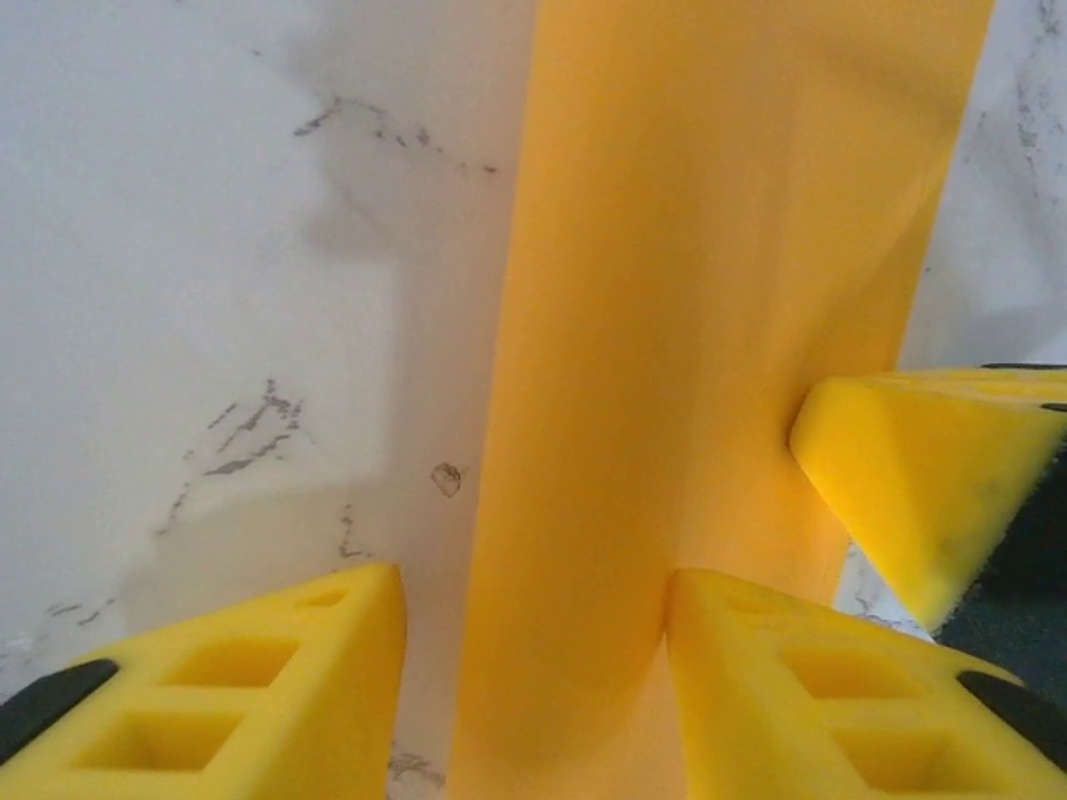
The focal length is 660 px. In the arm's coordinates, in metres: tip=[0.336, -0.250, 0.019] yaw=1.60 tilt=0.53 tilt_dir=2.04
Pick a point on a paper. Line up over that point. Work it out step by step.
Paper: at (701, 300)
Going straight down, the gripper lands at: (528, 590)
Offset right in the picture: about 0.028 m
Offset up in the picture: about 0.041 m
Picture right, in the arm's axes = (cos(yaw), sin(yaw)) = (cos(1.60), sin(1.60)) = (-0.029, 1.000)
Picture up, in the arm's axes = (-sin(yaw), cos(yaw)) = (-1.000, -0.029)
Move = offset right * picture right + offset up * picture up = 0.028 * (-0.029, 1.000) + 0.041 * (-1.000, -0.029) = (-0.042, 0.027) m
Target = tip + move = (0.336, -0.250) + (-0.042, 0.027) = (0.294, -0.223) m
Length of the move = sqrt((-0.042)^2 + 0.027^2) = 0.050 m
Lined up before moving (within 0.02 m)? 0.050 >= 0.02, so no
